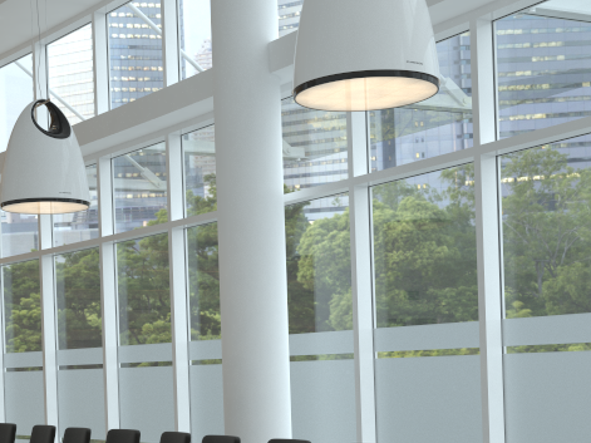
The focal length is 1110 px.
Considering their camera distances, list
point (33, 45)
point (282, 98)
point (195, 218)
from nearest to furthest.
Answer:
point (282, 98), point (195, 218), point (33, 45)

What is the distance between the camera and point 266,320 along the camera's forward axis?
10619 mm

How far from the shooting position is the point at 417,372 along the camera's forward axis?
9914 mm

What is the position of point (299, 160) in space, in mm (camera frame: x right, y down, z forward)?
(29, -607, 11453)

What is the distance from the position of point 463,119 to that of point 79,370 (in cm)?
723

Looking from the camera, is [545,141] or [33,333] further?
[33,333]

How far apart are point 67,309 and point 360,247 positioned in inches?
236

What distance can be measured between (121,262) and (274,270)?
12.8 feet

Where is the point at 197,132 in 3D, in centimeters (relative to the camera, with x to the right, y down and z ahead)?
(-113, -101, 1293)

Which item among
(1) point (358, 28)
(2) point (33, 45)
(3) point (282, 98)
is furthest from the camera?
(2) point (33, 45)

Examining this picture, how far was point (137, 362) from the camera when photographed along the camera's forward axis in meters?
13.7

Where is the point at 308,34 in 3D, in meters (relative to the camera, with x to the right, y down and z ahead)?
(0.06, -1.07, 6.69)

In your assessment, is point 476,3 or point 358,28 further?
point 476,3

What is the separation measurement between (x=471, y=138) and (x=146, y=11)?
225 inches

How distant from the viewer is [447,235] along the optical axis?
31.9 feet

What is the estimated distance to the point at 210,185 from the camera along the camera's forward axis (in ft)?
41.6

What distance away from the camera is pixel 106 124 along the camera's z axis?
1345 cm

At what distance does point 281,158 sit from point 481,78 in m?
2.41

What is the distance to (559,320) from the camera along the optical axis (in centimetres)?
868

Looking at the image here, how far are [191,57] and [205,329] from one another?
3.13 metres

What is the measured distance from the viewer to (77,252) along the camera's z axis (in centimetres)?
1493

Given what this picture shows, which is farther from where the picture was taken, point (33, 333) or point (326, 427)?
point (33, 333)

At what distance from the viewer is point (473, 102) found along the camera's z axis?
368 inches
